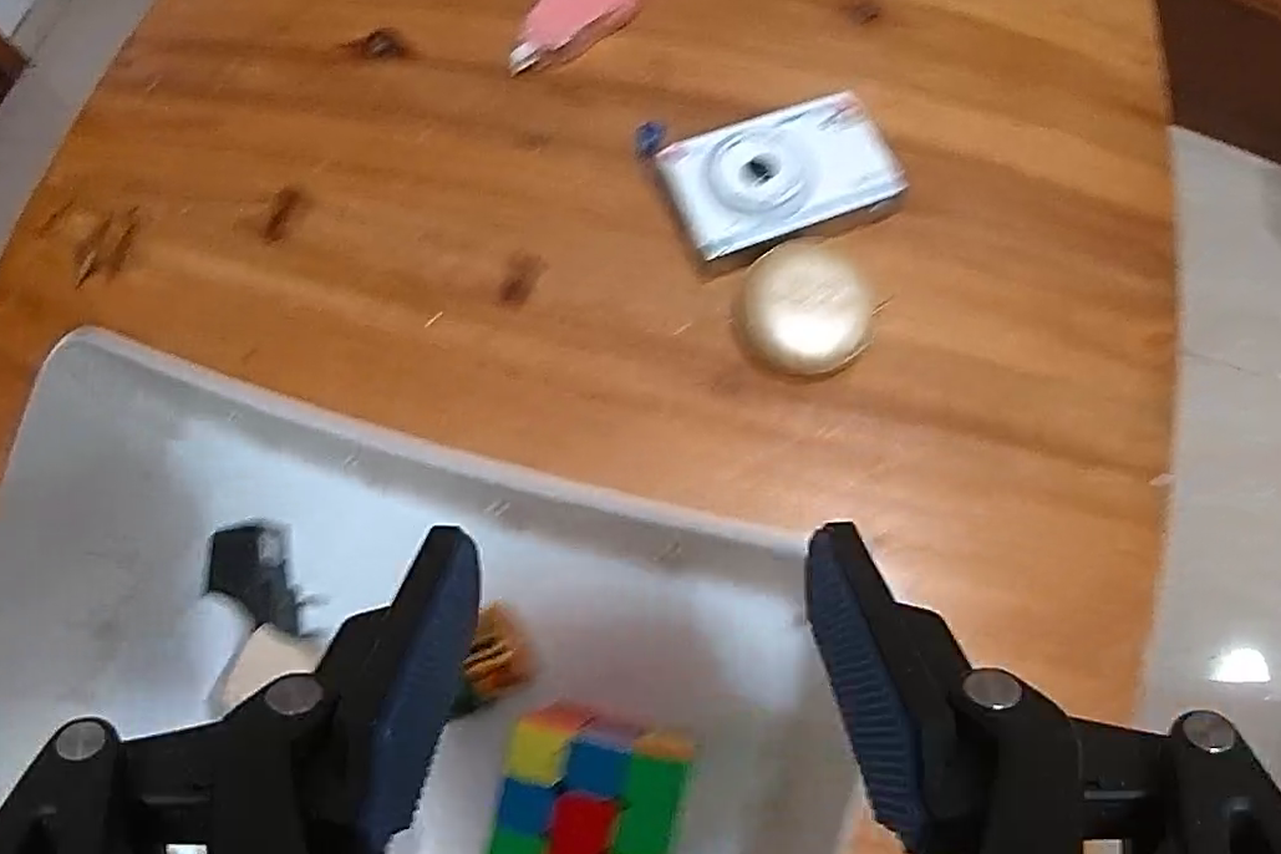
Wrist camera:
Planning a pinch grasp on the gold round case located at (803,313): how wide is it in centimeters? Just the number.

5.3

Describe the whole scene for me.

A black two-fingered gripper is held over a wooden table and a pale tray with several small items in it, including a multicoloured cube. On the table beyond the tray are a silvery-white camera, a round gold object and something pink near the top edge. A pale, shiny floor shows on the right.

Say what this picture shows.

It shows a gripper above a wooden table, with a light-coloured tray of small objects below it and a few more items lying on the tabletop.

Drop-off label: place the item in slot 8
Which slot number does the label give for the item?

The label gives slot 8.

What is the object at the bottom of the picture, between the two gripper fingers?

It is a puzzle cube with coloured squares.

